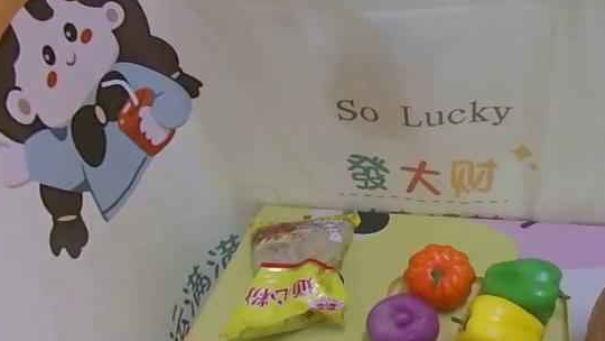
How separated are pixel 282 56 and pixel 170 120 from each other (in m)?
0.173

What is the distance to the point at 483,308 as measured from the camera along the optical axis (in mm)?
513

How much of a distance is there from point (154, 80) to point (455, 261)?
16.53 inches

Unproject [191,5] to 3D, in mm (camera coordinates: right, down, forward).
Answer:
(-108, -192, 616)

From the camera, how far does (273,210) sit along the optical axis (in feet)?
2.588

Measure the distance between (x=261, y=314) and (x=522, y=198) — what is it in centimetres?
36.5

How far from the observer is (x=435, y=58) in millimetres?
565

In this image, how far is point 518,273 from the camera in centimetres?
52.3

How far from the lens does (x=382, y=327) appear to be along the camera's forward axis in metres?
0.533

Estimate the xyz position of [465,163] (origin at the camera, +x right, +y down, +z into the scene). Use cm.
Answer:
(20.7, -1.0, 64.4)

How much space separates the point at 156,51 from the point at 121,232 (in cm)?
22.5

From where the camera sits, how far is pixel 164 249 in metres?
0.733

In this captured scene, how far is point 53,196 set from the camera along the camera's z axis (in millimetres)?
528

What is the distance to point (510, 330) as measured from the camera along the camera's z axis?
1.607ft

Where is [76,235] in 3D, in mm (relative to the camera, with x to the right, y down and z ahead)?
(-199, 69, 555)

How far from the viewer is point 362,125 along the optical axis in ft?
2.142
